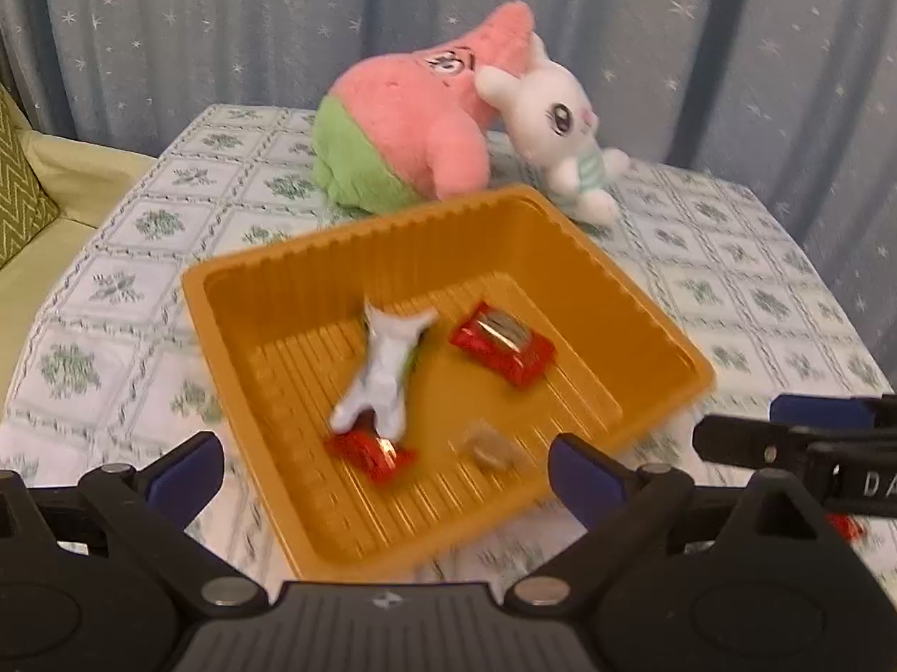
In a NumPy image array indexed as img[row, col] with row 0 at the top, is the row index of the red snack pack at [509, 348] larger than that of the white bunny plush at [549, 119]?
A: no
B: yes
B: yes
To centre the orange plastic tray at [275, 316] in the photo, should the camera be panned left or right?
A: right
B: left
B: left
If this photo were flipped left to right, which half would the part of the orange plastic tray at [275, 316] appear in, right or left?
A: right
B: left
A: right
